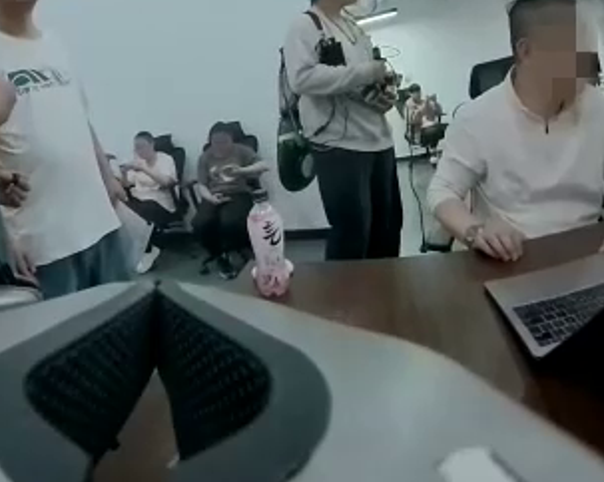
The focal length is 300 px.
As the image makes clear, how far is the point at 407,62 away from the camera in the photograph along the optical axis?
396.2 centimetres

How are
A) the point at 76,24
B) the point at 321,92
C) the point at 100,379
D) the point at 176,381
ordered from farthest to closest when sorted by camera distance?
the point at 76,24
the point at 321,92
the point at 176,381
the point at 100,379

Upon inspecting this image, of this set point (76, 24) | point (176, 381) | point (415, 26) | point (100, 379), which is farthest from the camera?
point (415, 26)

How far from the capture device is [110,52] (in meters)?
1.992

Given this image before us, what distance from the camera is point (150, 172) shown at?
2214 mm

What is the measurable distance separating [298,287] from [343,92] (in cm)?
89.6

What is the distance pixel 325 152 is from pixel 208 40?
1618 mm

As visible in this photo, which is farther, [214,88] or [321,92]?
[214,88]

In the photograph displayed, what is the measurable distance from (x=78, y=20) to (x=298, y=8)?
2.220 m

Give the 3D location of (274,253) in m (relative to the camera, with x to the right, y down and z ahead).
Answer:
(-0.052, 0.026, 0.612)

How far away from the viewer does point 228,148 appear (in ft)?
7.139

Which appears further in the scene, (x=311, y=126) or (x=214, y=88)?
(x=214, y=88)

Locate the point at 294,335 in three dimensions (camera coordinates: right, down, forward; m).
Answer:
(-0.001, 0.024, 0.083)

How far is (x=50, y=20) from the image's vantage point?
177.6 cm

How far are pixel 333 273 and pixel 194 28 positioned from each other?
7.859 feet

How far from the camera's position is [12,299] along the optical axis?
9.5 centimetres

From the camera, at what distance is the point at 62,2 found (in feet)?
5.690

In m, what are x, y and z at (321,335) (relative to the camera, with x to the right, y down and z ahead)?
(0.006, 0.024, 0.085)

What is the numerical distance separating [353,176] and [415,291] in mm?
868

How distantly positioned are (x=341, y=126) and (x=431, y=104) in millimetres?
3402

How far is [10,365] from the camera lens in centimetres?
4.4

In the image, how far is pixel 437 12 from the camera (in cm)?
363.4

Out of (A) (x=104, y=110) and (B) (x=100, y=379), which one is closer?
(B) (x=100, y=379)
